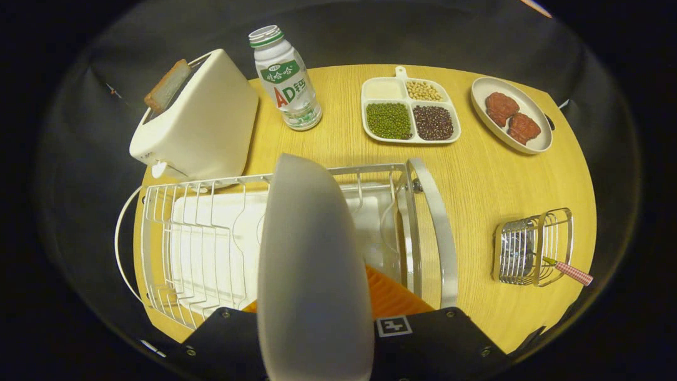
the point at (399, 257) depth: 23 cm.
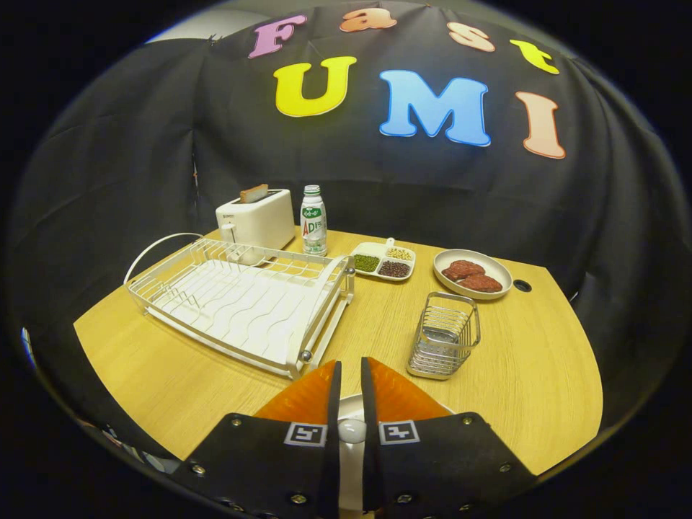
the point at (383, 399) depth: 9 cm.
